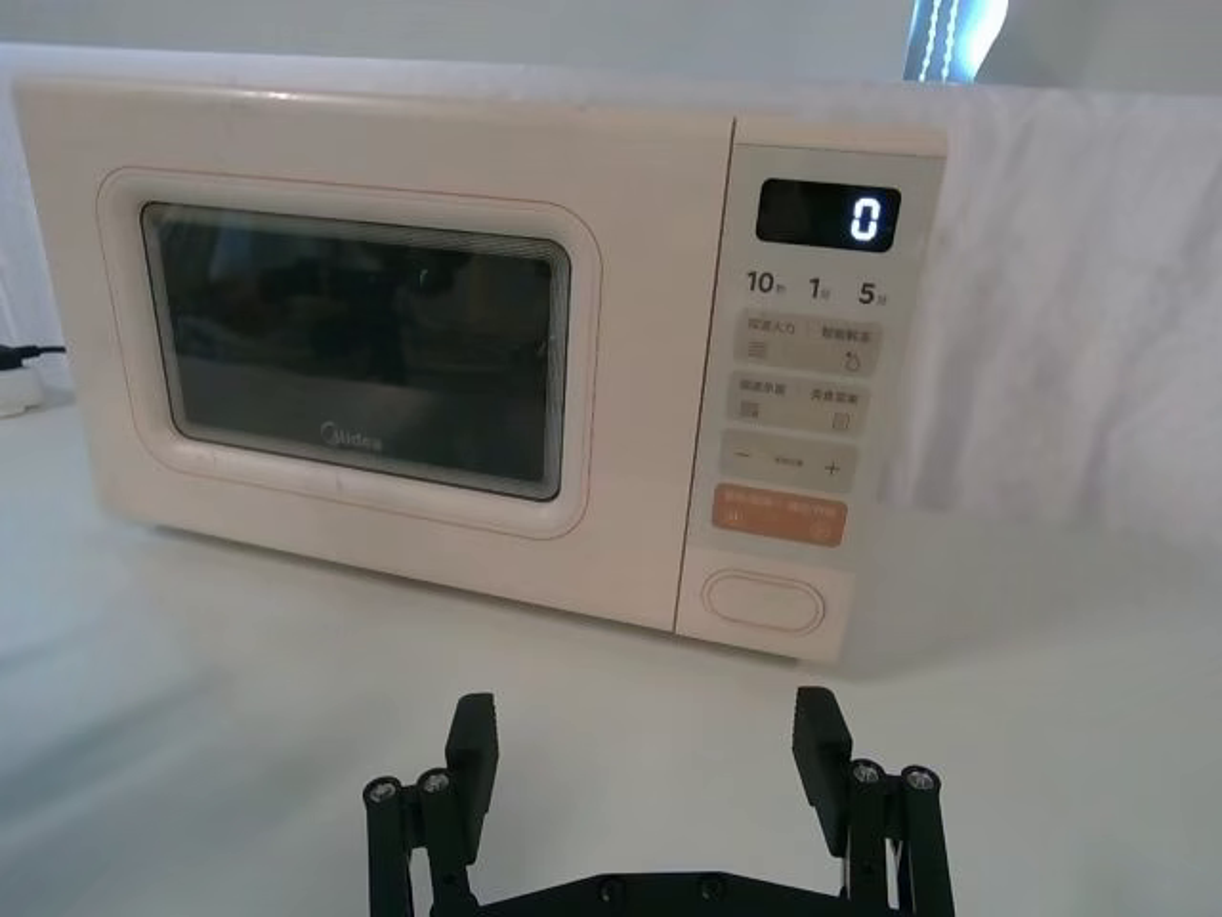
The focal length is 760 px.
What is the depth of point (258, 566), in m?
0.423
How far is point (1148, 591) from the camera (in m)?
0.474
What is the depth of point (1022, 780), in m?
0.321
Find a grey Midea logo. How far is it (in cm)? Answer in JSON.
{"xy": [337, 438], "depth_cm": 39.0}
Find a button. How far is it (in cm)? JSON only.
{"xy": [753, 600], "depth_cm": 35.9}
